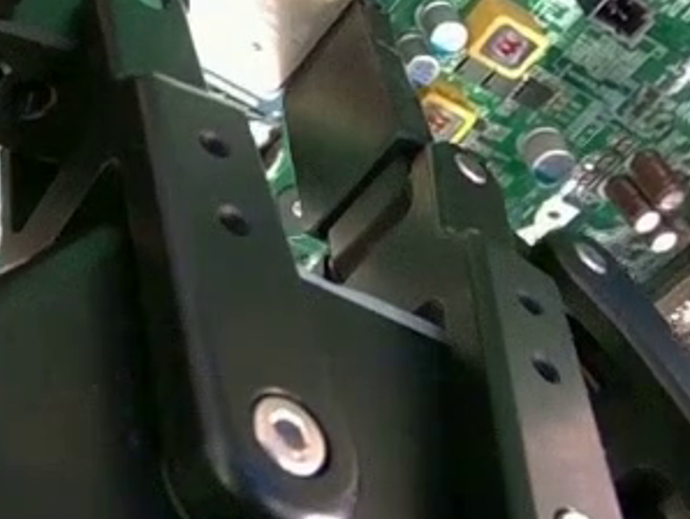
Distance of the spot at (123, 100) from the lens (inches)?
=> 3.6 inches
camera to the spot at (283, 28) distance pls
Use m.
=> 0.150 metres
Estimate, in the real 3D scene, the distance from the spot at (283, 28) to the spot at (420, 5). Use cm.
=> 2.5 centimetres
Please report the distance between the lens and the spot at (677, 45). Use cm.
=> 17.2 centimetres
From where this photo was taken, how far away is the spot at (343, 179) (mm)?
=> 136 millimetres
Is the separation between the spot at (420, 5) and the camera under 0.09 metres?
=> no
